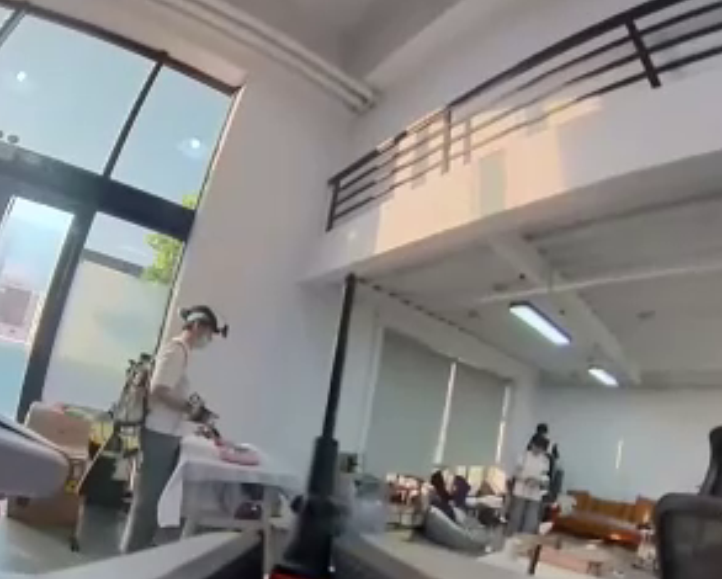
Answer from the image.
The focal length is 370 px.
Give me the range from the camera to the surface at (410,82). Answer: I'd estimate 393.2 cm.
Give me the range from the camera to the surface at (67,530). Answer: I'd estimate 159.6 cm.
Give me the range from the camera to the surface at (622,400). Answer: I'd estimate 454.5 cm.
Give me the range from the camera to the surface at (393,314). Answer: I'd estimate 451.5 cm.
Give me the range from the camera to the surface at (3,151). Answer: I'd estimate 235.3 cm.
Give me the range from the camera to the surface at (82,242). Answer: I'd estimate 279.1 cm.
